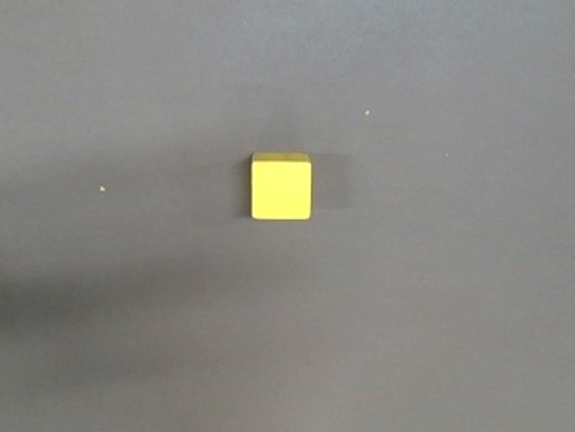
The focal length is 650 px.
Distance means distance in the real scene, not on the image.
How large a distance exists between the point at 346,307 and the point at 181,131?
0.226m

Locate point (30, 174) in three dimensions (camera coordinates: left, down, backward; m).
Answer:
(0.232, -0.037, -0.579)

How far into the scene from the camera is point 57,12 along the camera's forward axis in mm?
545

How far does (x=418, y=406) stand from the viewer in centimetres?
64.8

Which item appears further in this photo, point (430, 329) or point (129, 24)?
point (430, 329)

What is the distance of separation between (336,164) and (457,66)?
5.29 inches

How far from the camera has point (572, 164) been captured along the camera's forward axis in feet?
1.940

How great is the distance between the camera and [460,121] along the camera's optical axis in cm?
57.9

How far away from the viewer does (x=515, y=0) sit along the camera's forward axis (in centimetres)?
55.5

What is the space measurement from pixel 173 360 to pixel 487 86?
38.8cm

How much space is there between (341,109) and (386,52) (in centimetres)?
6.2

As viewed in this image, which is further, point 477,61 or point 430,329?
point 430,329

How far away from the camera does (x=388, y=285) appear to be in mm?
616

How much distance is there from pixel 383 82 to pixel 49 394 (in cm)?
43.9

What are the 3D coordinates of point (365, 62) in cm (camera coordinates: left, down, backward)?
(-6.7, -13.2, -56.4)

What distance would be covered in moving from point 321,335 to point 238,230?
0.132 m

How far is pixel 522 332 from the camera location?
0.631 metres

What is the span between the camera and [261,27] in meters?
0.554

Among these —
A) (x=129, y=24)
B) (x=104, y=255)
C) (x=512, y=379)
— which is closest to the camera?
(x=129, y=24)

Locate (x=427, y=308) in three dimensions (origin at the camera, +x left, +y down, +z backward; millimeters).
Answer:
(-134, 89, -623)

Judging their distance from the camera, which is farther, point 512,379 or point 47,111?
point 512,379

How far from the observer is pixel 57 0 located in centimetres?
54.3

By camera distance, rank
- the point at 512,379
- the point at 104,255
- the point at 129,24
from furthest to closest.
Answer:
the point at 512,379 > the point at 104,255 > the point at 129,24
